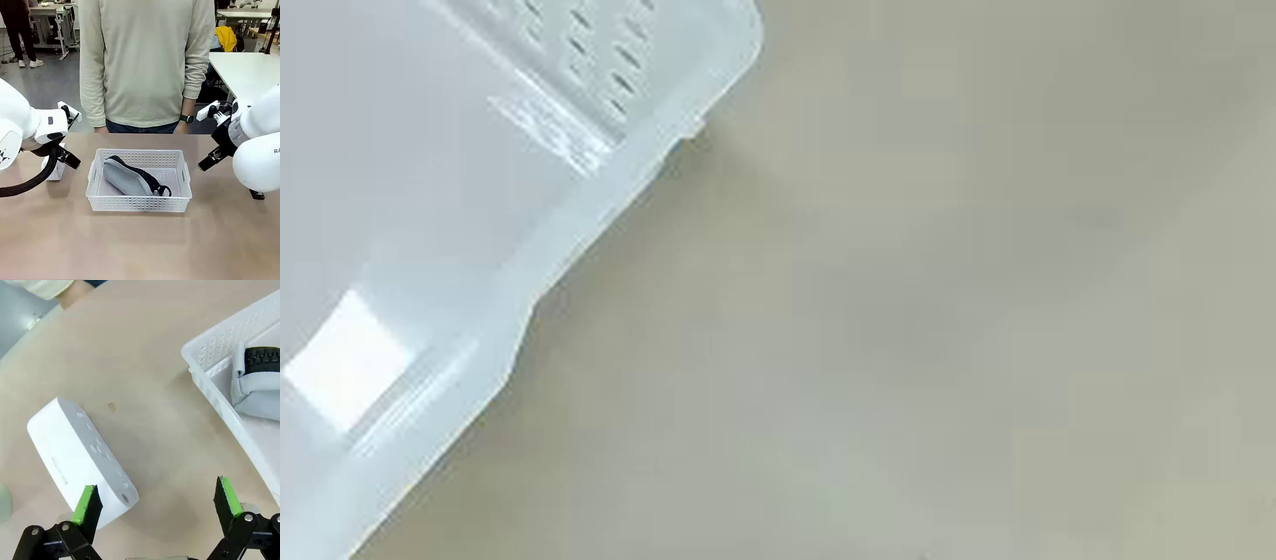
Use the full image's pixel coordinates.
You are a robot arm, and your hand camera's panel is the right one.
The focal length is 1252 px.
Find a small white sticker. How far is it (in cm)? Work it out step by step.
Position in the image: (340, 364)
Opposite edges: (308, 406), (383, 325)
Size in the image = sqrt((383 - 308)^2 + (406 - 325)^2) = 110 px
True size: about 2.4 cm
Distance from the camera = focal length * true size / size in the image = 1252 * 2.4 / 110 = 27.3 cm
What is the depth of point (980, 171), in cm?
28.0
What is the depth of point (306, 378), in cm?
25.5
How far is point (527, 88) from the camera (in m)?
0.270
